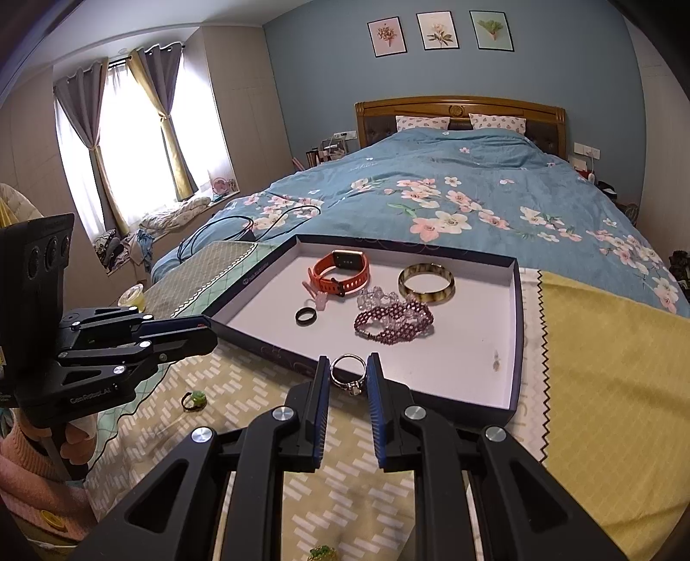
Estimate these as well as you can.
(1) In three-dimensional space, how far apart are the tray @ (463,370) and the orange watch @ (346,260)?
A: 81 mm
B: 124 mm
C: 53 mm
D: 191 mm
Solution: D
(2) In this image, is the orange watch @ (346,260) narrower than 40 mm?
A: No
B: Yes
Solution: A
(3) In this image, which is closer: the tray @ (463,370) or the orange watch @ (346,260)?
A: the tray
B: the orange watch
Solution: A
